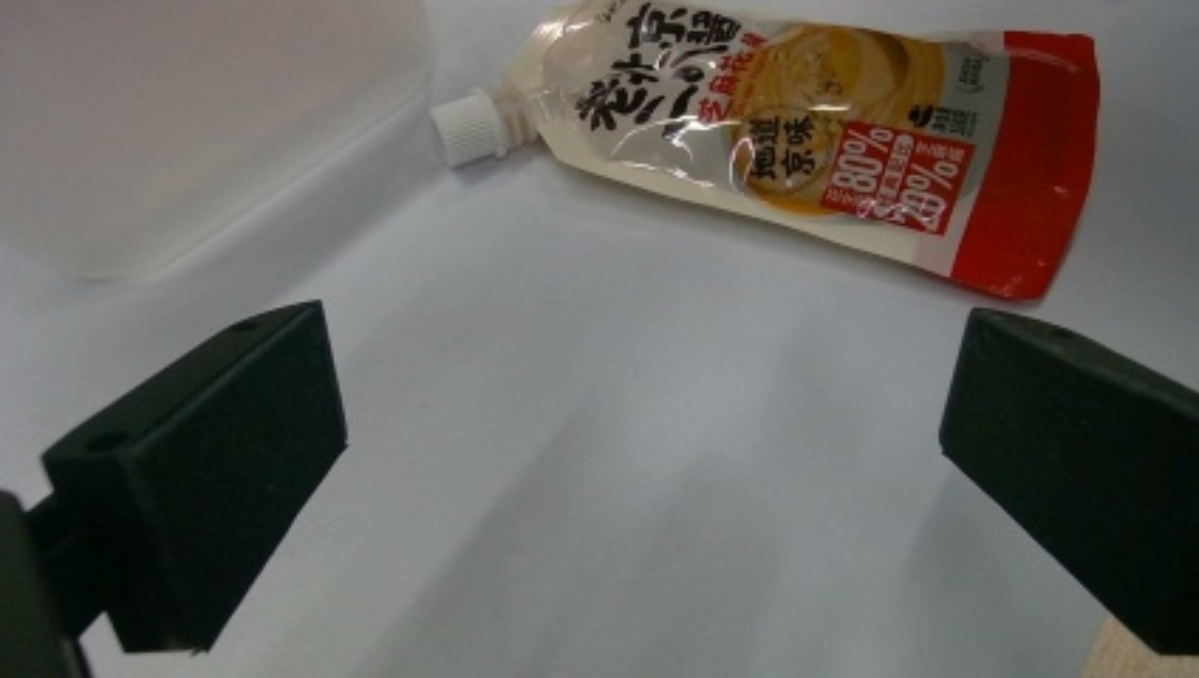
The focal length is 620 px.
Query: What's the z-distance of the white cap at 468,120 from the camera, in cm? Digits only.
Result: 17.3
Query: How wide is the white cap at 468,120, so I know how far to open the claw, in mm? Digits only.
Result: 18
